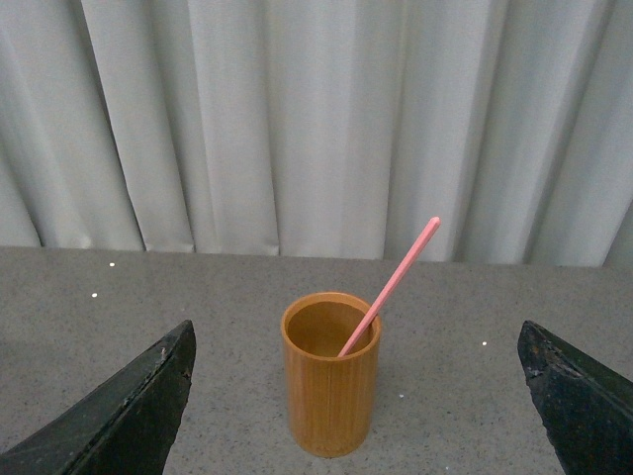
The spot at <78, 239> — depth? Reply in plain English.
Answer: The spot at <78, 239> sits 66.2 cm from the camera.
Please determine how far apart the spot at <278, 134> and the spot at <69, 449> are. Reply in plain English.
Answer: Measured in 3D, the distance from the spot at <278, 134> to the spot at <69, 449> is 54.1 cm.
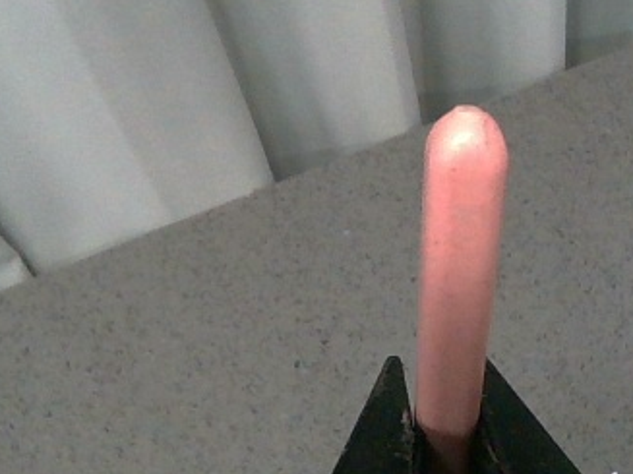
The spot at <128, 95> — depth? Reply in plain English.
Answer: The spot at <128, 95> sits 42.6 cm from the camera.
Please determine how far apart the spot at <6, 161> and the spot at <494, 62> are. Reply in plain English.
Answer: Measured in 3D, the distance from the spot at <6, 161> to the spot at <494, 62> is 32.9 cm.
